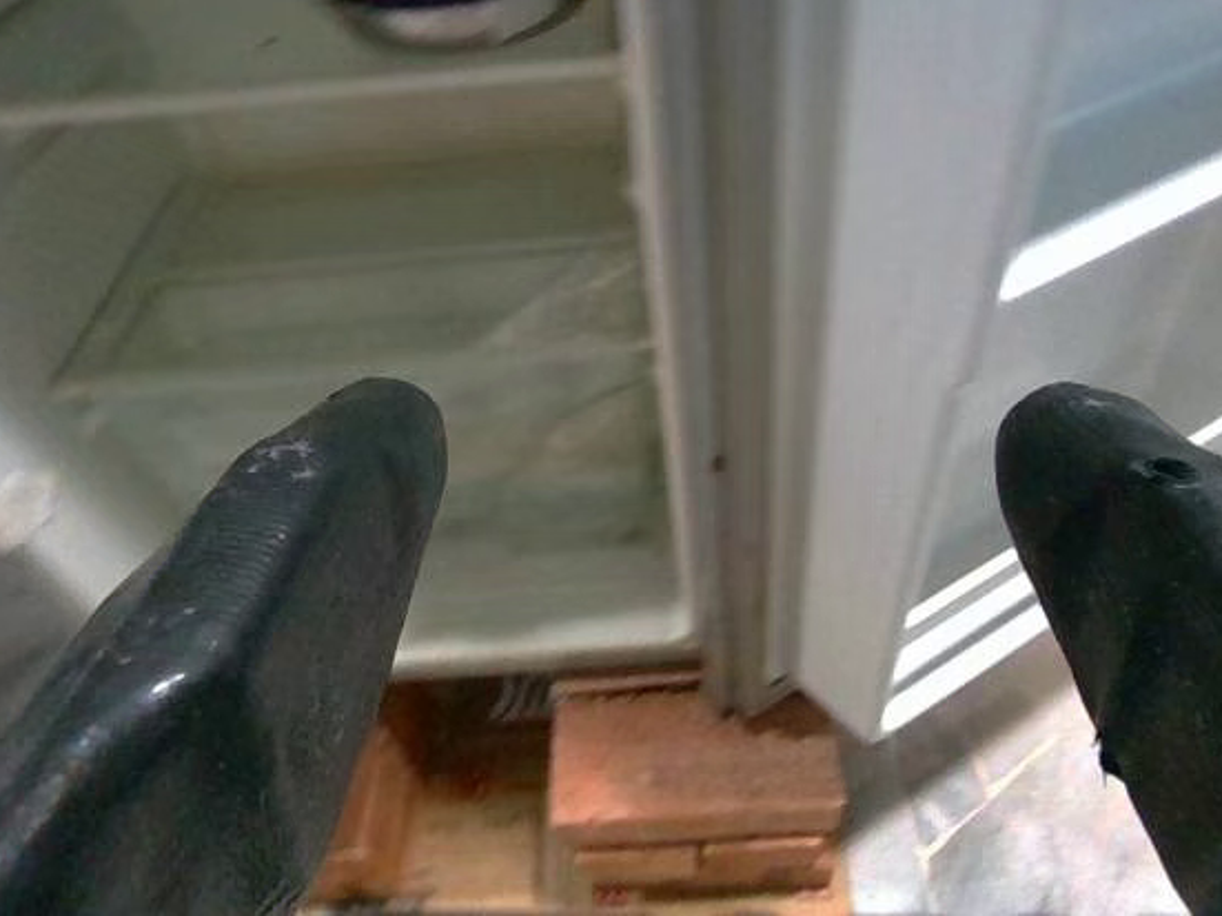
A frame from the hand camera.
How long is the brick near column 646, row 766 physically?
It's about 8.2in long.
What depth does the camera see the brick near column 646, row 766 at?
Estimated at 25.3in.
